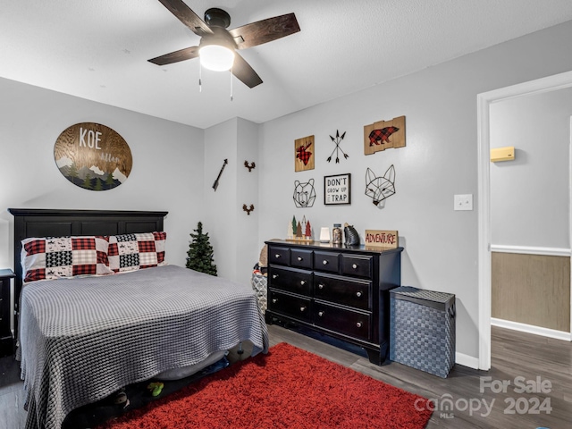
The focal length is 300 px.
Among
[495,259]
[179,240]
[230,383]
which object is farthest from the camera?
[179,240]

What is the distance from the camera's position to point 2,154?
2.94 m

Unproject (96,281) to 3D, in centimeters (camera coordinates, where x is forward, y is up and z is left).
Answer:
(271, -59, 169)

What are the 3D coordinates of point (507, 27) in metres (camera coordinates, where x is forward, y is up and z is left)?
(2.15, 1.32, -1.56)

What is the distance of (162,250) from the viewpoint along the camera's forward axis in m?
3.64

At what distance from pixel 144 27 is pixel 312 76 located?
145 cm

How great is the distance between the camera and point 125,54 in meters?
2.48

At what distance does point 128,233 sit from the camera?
12.1ft

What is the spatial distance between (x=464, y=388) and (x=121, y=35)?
3.54m

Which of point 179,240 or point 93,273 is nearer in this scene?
point 93,273

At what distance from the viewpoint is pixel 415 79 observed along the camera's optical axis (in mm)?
2809

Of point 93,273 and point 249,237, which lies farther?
point 249,237

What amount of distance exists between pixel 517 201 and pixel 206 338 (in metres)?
3.50

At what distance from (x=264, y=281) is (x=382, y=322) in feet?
5.02

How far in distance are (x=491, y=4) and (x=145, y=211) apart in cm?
387

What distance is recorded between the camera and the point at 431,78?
8.89 ft

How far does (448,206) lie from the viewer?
2605 mm

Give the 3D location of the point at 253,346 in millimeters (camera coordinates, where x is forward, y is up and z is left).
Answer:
(2791, -1208, 299)

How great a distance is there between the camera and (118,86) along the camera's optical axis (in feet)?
10.1

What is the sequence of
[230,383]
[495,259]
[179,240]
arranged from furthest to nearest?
[179,240] → [495,259] → [230,383]

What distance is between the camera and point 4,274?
8.61 feet

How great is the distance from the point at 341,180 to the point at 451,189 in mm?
1106

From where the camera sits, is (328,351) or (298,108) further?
(298,108)
